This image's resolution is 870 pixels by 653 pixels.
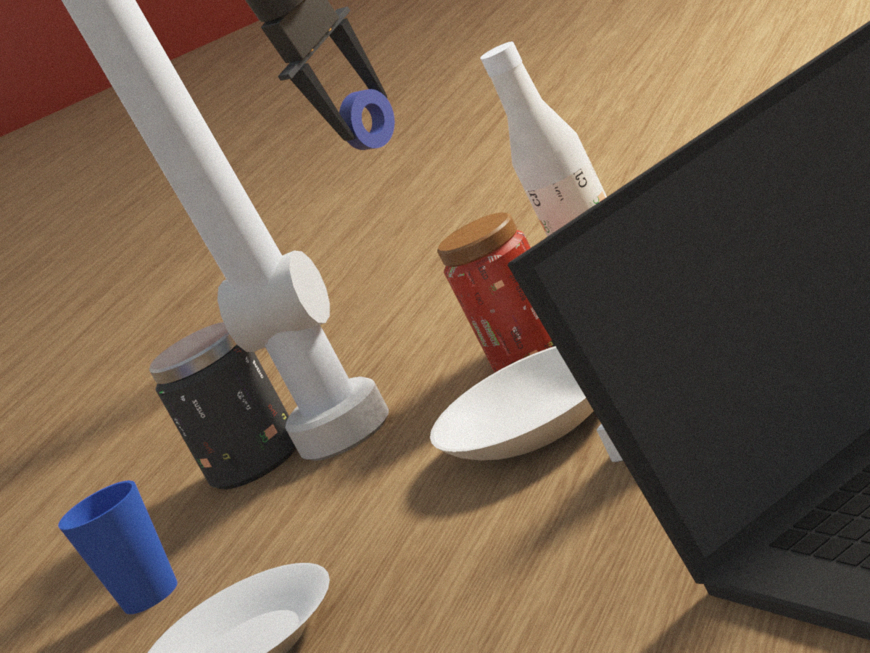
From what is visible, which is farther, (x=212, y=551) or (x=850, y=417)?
(x=212, y=551)

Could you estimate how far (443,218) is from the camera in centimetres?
214.0

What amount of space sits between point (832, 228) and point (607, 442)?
0.25m

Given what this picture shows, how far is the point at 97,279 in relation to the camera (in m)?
2.80

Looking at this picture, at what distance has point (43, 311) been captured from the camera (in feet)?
9.08

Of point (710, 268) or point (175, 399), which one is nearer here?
point (710, 268)

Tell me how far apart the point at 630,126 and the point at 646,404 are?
1113 mm

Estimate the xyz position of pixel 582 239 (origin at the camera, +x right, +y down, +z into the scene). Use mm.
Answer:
(81, -48, 1041)

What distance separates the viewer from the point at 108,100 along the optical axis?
512.4 centimetres

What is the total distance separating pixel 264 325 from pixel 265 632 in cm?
33.0

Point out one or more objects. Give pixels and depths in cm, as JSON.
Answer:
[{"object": "cup", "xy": [121, 546], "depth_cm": 142.8}]

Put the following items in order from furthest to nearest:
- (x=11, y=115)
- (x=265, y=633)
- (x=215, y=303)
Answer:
(x=11, y=115) > (x=215, y=303) > (x=265, y=633)

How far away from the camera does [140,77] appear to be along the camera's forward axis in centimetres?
146.9

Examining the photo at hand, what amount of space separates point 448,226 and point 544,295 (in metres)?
1.07

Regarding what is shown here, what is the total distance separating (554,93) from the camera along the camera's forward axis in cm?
247.9

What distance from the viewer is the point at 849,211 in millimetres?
1112

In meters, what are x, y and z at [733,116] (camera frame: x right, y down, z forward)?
(0.172, -0.121, 1.088)

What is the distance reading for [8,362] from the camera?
2.55m
